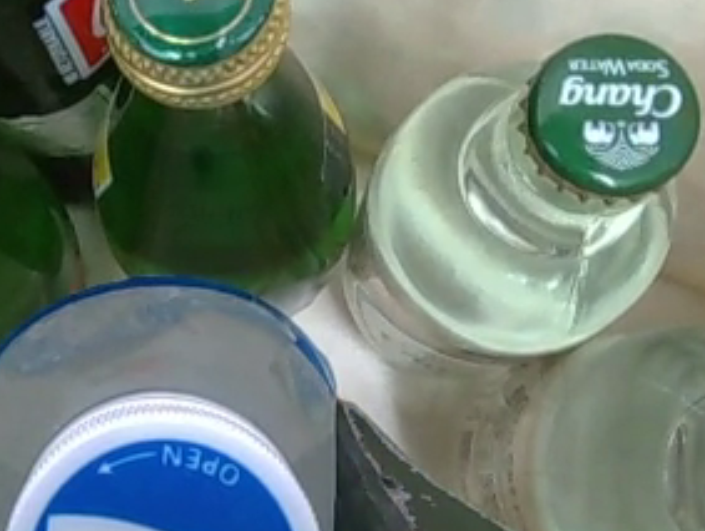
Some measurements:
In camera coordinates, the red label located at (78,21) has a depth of 7.6 inches.
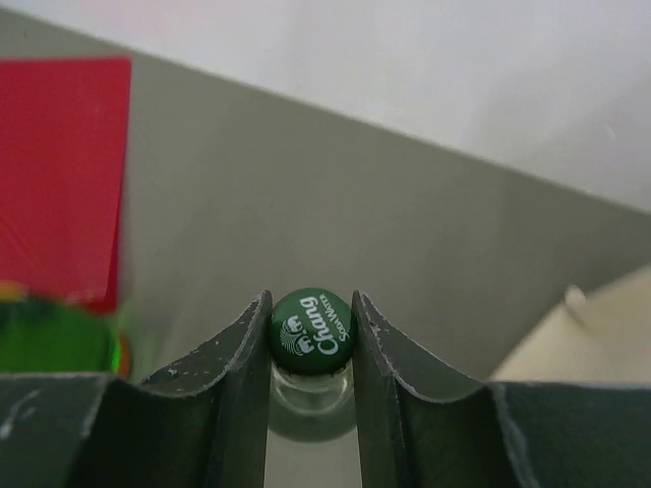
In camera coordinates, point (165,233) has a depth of 11.8 inches.
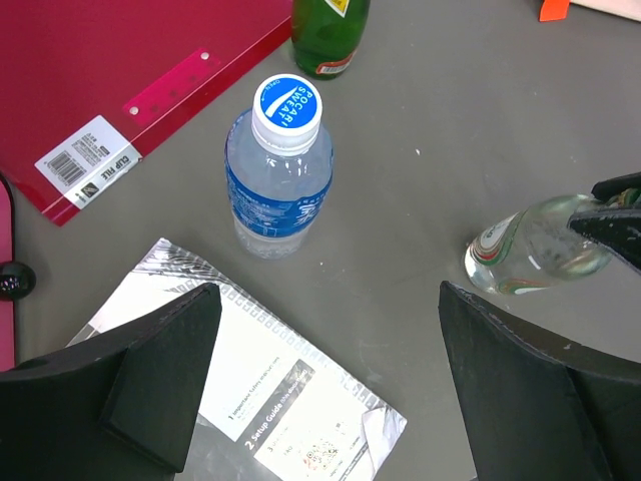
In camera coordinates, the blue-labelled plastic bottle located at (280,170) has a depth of 7.5 inches.
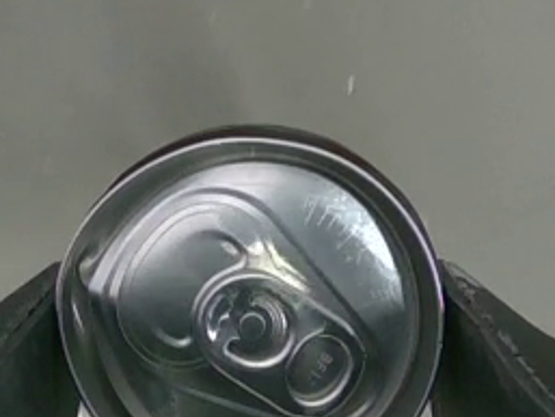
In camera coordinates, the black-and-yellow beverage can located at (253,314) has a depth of 4.7 inches.
